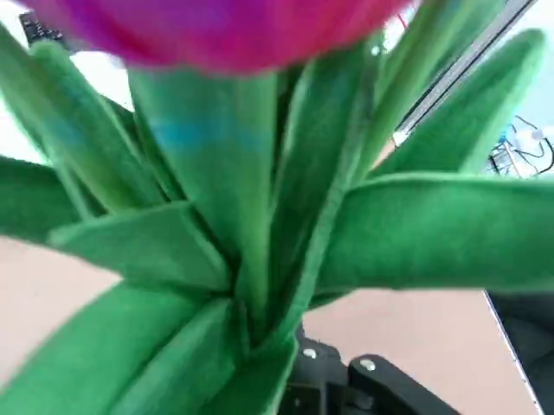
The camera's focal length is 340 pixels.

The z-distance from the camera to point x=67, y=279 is 63.9 cm.
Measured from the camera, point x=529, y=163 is 173.3 cm away.
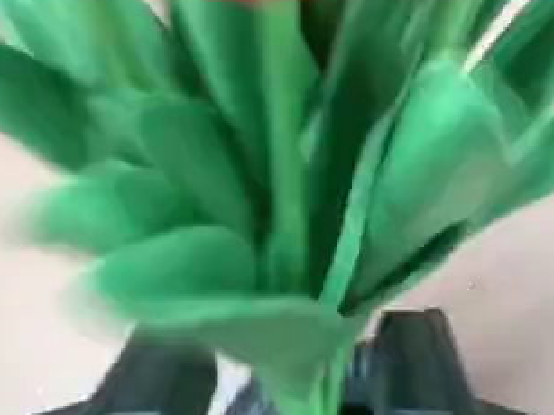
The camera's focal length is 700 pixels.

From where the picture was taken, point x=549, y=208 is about 46.0 cm away.
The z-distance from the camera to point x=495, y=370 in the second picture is 43.2 cm.
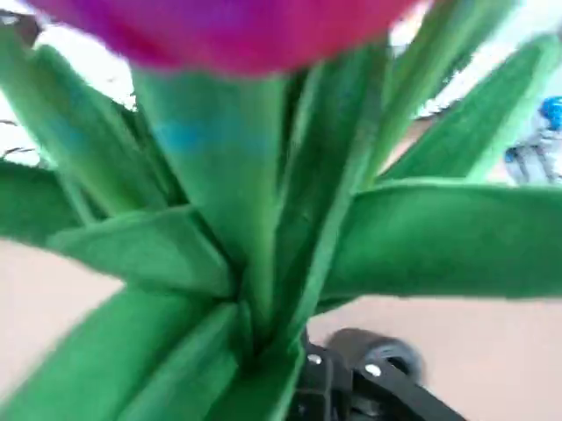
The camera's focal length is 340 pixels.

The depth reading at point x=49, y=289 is 59.9 cm.
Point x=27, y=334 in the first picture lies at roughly 60.2 cm from the camera.
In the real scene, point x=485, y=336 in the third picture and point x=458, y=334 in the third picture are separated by 5.7 cm, point to point.
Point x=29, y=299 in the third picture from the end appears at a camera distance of 62.0 cm.
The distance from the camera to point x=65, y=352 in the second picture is 47.3 cm.
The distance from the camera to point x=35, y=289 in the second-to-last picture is 49.0 cm.
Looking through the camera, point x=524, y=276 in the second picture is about 44.7 cm away.
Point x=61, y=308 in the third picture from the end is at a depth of 62.3 cm.
